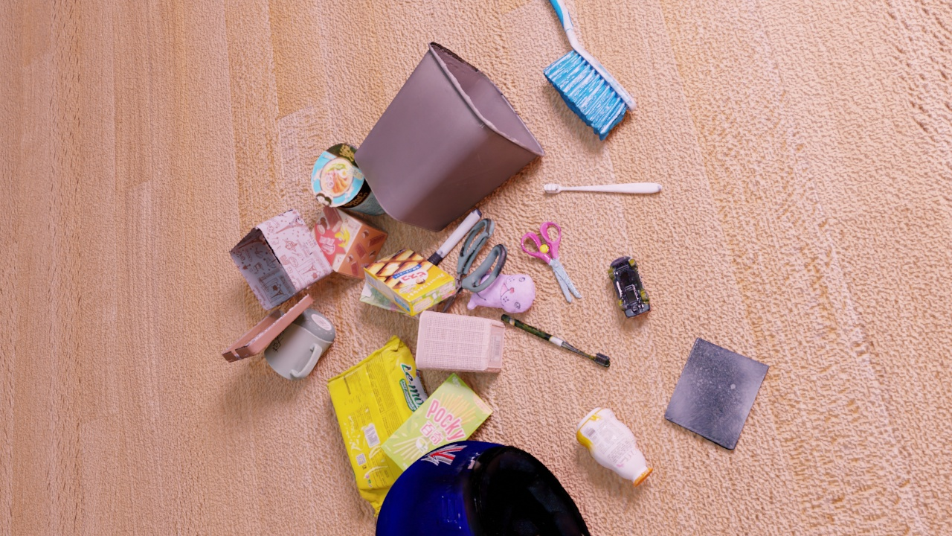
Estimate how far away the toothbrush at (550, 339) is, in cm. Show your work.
Edge pixels: (501, 318), (610, 363)
True span across the view: about 17.5 cm
Span in the image = sqrt((610 - 501)^2 + (363 - 318)^2) = 118 px
Focal length: about 680 px
Depth = focal length * true span / span in the image = 680 * 17.5 / 118 = 100.8 cm
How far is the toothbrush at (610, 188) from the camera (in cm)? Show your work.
Edge pixels: (543, 187), (661, 187)
True span across the view: about 17.6 cm
Span in the image = 661 - 543 = 118 px
Depth = focal length * true span / span in the image = 680 * 17.6 / 118 = 101.4 cm
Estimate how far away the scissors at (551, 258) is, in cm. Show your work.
Edge pixels: (544, 221), (570, 302)
True span across the view: about 12.7 cm
Span in the image = sqrt((570 - 544)^2 + (302 - 221)^2) = 85 px
Depth = focal length * true span / span in the image = 680 * 12.7 / 85 = 101.6 cm
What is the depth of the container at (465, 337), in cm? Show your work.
Edge pixels: (417, 340), (504, 340)
True span across the view: about 13.2 cm
Span in the image = 504 - 417 = 87 px
Depth = focal length * true span / span in the image = 680 * 13.2 / 87 = 103.2 cm
